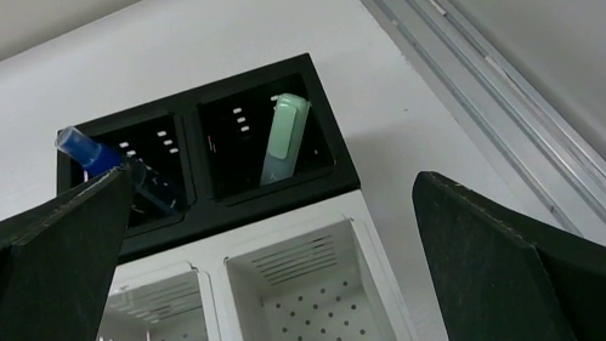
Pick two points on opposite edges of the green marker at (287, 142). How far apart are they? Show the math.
Actual size ≈ 2.2 cm
Endpoints: (269, 137), (299, 145)
Size in pixels = √((299 - 269)² + (145 - 137)²) = 31 px
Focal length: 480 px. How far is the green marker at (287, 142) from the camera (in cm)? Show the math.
Depth = focal length × actual size / size in pixels = 480 × 2.2 / 31 = 34.1 cm
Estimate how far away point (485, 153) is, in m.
0.42
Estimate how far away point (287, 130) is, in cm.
32.9
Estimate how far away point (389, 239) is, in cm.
38.2
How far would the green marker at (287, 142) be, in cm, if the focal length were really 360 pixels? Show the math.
Depth = focal length × actual size / size in pixels = 360 × 2.2 / 31 = 25.5 cm
